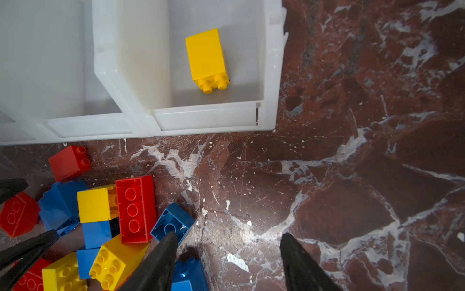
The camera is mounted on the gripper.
Of the yellow square plastic brick at pixel [209, 73] and the blue brick at pixel [175, 219], the more remote from the camera is the blue brick.
The real-world width of the yellow square plastic brick at pixel [209, 73] is close to 32 mm.
A straight line from the yellow square plastic brick at pixel [209, 73] to the blue brick at pixel [175, 219] would be 144 mm long.
